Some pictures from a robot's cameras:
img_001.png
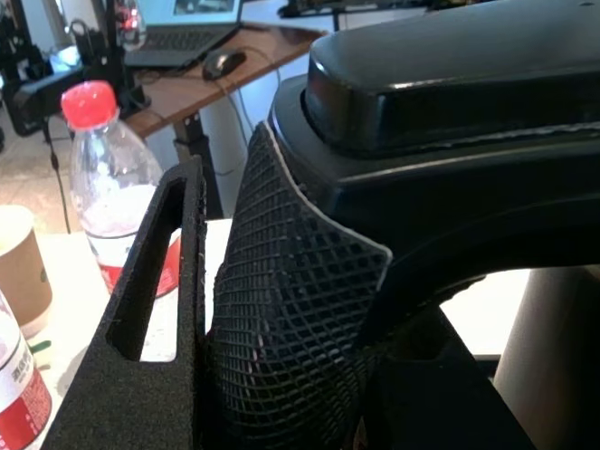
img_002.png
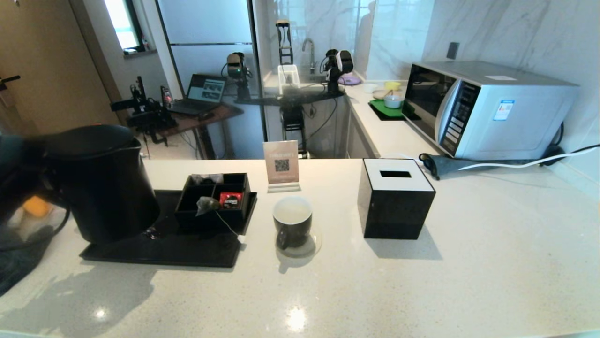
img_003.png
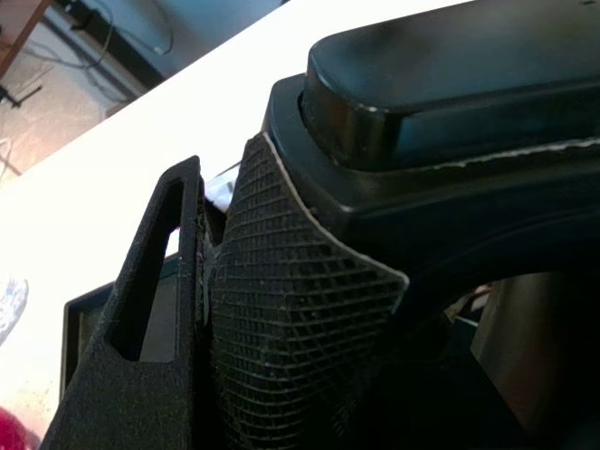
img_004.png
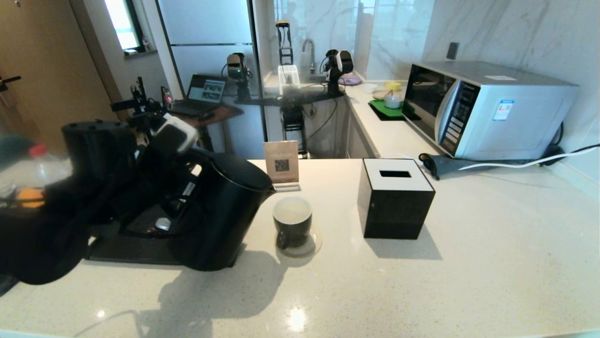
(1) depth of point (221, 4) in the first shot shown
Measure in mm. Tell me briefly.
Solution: 1309 millimetres, roughly.
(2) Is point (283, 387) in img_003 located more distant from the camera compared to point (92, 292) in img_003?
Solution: Nope.
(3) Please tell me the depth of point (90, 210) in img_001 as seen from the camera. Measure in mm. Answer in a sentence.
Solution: I'd say 364 millimetres.
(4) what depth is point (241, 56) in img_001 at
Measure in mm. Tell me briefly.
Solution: Estimated at 1134 millimetres.
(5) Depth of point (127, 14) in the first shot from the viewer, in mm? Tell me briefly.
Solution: Roughly 901 millimetres.
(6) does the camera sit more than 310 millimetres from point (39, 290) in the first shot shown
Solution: Yep.
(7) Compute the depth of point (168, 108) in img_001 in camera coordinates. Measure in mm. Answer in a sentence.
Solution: That's 1014 millimetres.
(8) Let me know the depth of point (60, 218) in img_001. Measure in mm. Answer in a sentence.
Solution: Point (60, 218) in img_001 sits about 2281 millimetres away.
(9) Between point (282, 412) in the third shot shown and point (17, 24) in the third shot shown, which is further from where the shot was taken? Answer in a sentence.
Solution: Point (17, 24) in the third shot shown is the more distant one.
